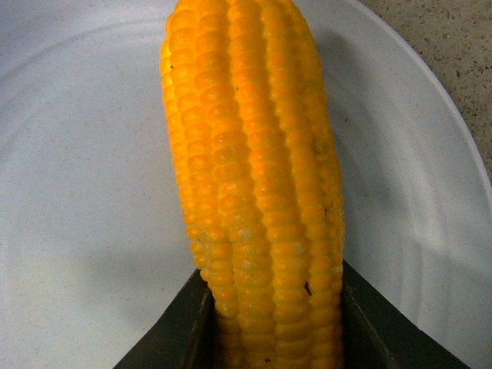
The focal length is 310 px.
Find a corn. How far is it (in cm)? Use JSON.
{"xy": [258, 177], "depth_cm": 6.9}
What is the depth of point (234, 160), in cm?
6.9
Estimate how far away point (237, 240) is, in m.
0.070
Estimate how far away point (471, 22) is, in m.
0.141
